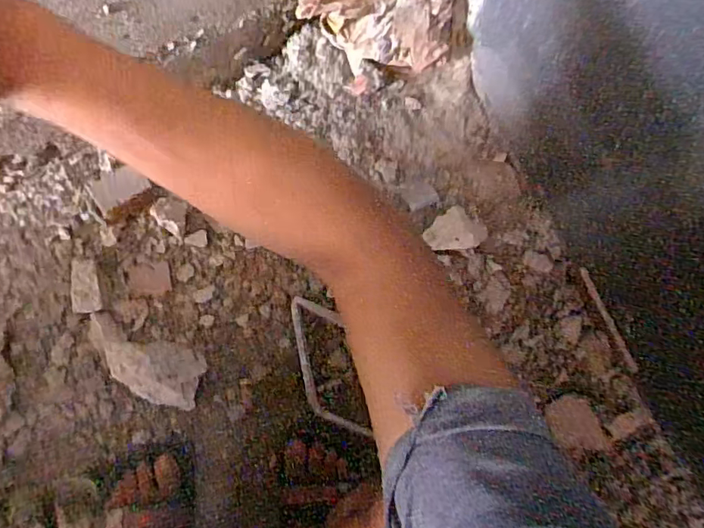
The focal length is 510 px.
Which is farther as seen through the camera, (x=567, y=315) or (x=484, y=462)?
(x=567, y=315)

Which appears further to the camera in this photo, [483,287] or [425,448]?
[483,287]

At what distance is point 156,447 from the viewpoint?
63.5 centimetres

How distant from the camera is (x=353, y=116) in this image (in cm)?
69.1

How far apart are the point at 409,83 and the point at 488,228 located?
226 millimetres

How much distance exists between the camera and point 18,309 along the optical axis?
62.1cm

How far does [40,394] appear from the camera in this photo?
0.615 m

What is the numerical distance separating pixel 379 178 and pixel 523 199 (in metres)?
0.196

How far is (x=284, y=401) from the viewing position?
25.82 inches

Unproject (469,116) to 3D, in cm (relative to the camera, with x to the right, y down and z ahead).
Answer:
(16.2, -20.4, 70.4)

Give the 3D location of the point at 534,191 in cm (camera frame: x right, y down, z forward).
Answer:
(24.3, -9.8, 68.3)

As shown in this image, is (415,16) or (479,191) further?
(479,191)

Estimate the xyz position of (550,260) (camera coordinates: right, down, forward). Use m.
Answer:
(0.268, -0.005, 0.688)

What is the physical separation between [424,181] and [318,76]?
7.85 inches

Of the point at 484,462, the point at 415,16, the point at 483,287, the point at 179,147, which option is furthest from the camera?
the point at 483,287

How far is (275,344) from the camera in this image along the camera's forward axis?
663mm

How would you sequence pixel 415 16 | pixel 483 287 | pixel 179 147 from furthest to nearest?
1. pixel 483 287
2. pixel 415 16
3. pixel 179 147

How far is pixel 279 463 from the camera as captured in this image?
644 mm

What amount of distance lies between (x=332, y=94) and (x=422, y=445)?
21.07 inches

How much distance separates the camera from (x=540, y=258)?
689 millimetres

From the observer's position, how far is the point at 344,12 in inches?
23.34

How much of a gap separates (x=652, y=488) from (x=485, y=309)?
0.313m

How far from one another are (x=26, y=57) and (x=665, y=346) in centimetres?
67.1
